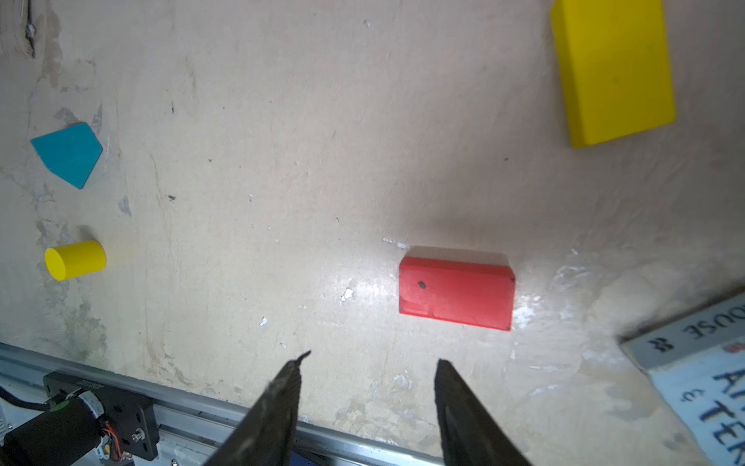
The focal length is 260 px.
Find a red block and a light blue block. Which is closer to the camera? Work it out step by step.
Red block: pixel (454, 292), depth ≈ 14.3 cm
Light blue block: pixel (68, 149), depth ≈ 22.6 cm
Compare the depths: 14.3 < 22.6
Closer: red block
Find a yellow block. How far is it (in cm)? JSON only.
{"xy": [609, 34], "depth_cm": 10.3}
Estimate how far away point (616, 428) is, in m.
0.143
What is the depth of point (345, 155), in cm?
16.4
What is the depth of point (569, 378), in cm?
14.6
